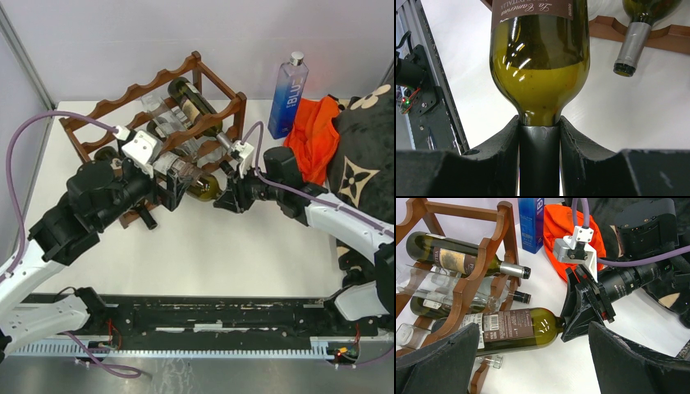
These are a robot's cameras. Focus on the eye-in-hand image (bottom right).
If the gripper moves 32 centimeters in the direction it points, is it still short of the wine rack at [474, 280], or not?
nope
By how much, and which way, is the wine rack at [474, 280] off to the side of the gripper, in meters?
left by 0.097
